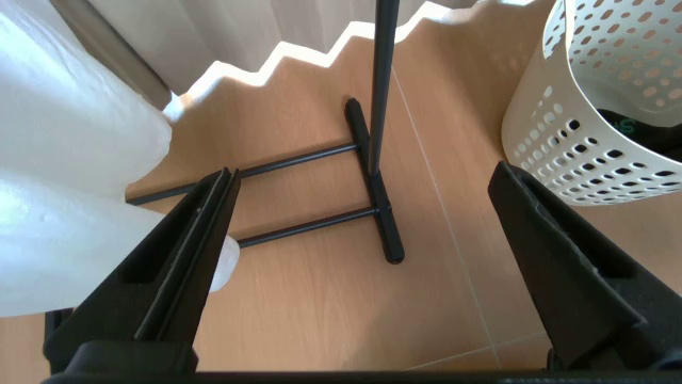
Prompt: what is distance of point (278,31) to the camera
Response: ~0.861 meters.

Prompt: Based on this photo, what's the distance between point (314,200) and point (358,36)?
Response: ~0.468 meters.

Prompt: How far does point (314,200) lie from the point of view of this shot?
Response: ~0.809 meters.

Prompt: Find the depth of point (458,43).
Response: ~0.933 meters.

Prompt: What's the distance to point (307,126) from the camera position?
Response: ~0.873 meters.

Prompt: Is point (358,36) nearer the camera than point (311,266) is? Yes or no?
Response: No.

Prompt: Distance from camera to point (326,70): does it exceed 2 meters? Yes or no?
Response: No.

